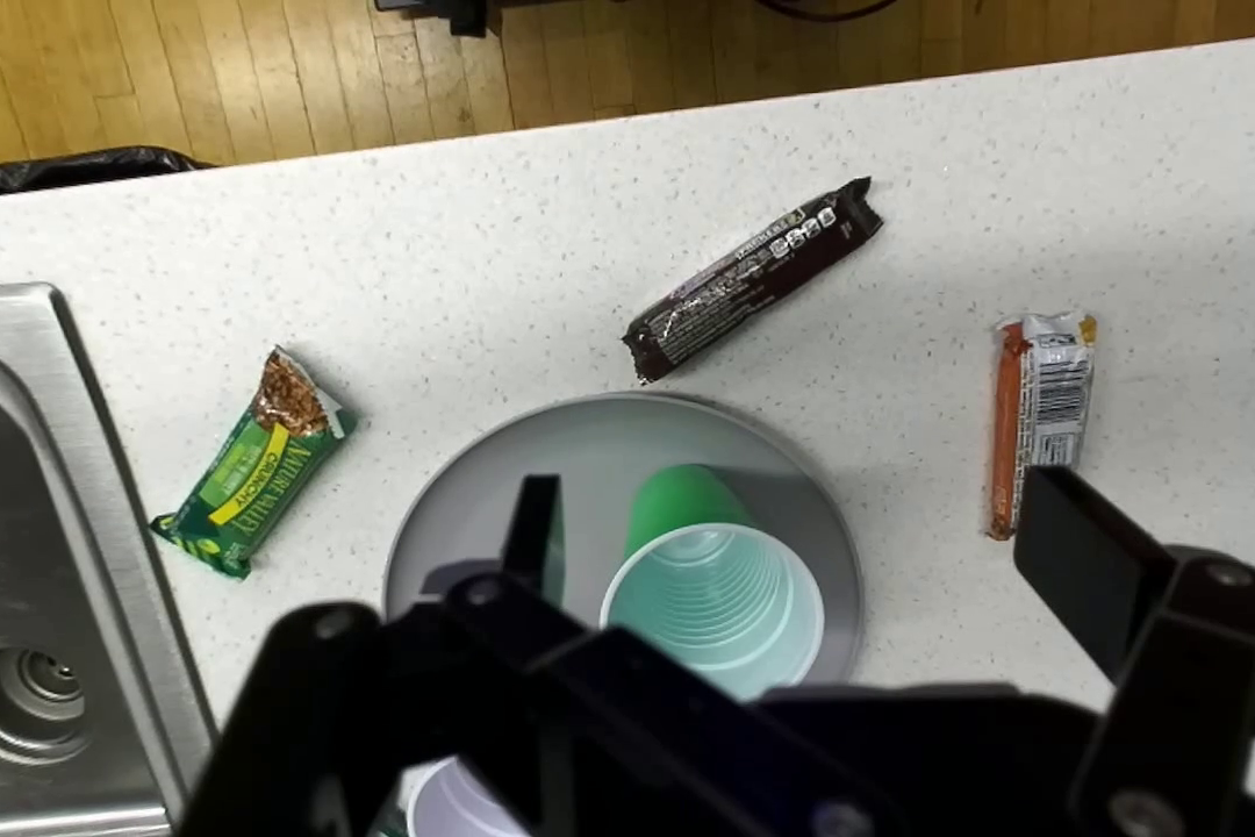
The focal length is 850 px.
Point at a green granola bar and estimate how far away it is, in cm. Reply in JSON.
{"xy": [291, 428], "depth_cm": 42.5}
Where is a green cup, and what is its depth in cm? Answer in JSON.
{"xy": [714, 591], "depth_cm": 45.5}
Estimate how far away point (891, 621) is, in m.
0.490
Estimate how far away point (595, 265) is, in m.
0.422
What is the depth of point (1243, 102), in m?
0.401
